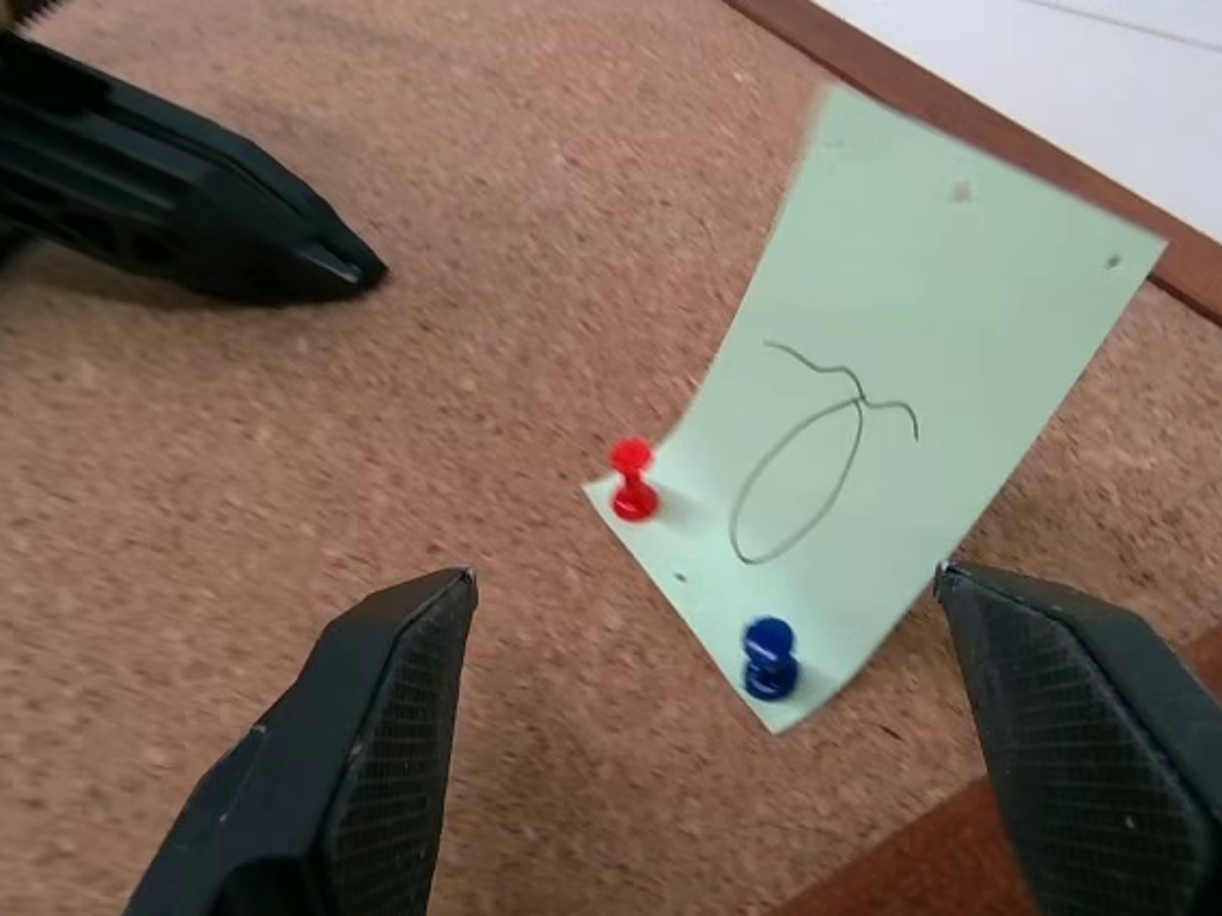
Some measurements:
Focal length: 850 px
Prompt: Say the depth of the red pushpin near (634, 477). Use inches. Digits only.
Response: 5.1

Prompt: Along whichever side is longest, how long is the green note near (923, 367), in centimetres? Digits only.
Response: 7.4

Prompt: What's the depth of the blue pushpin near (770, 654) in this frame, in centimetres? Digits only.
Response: 10.9

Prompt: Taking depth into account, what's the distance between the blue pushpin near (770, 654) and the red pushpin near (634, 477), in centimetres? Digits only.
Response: 3.6

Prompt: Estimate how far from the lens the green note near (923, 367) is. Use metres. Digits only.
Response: 0.118

